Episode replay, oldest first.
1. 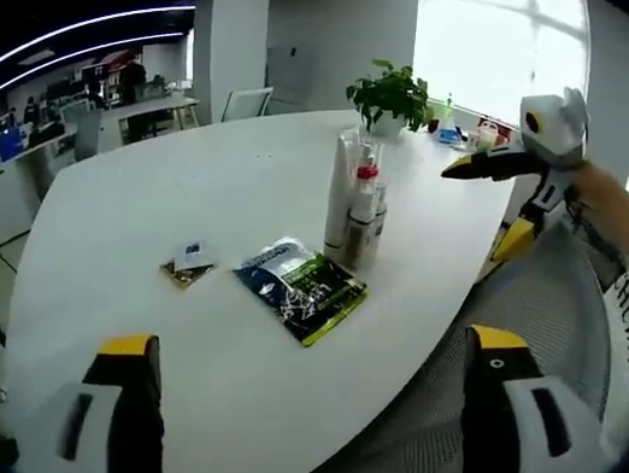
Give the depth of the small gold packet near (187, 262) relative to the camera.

34 cm

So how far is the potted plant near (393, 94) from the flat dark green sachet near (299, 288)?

90 cm

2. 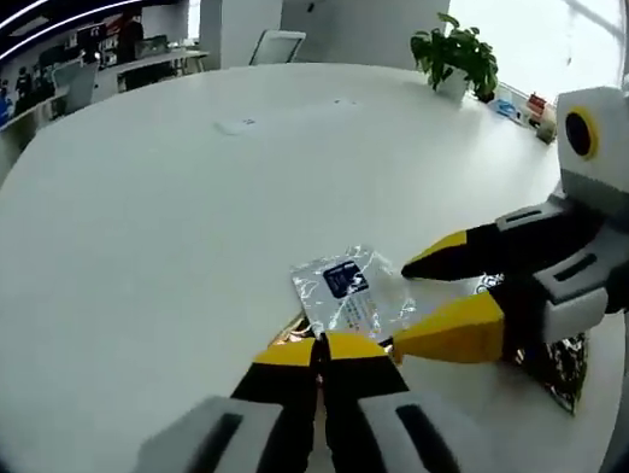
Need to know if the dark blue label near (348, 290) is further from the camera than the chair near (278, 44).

nope

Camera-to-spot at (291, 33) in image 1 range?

266 cm

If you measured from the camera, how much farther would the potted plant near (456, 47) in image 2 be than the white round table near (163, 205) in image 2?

40 cm

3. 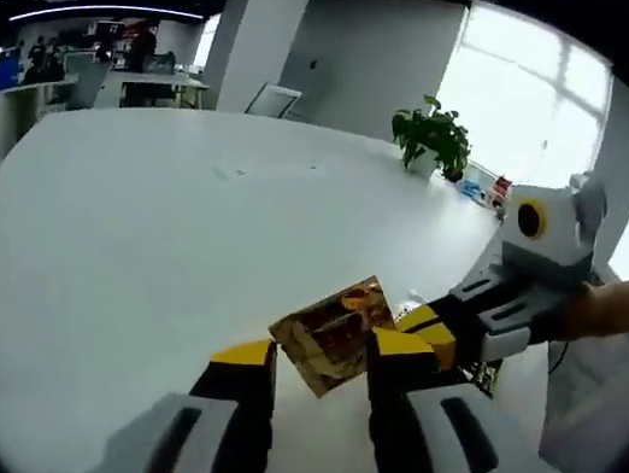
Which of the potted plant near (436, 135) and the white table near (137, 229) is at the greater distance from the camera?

the potted plant

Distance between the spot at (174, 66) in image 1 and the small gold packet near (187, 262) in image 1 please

600 cm

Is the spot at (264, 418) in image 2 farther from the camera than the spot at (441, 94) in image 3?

nope

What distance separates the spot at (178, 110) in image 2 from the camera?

37 cm

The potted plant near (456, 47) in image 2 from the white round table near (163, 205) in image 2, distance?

96 cm

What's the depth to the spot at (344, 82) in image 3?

264 cm

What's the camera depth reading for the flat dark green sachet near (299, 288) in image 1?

32 cm

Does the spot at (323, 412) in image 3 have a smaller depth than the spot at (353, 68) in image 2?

yep

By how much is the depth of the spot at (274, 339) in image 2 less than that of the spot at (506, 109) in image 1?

144 cm

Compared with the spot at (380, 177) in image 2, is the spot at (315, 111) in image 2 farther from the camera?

yep

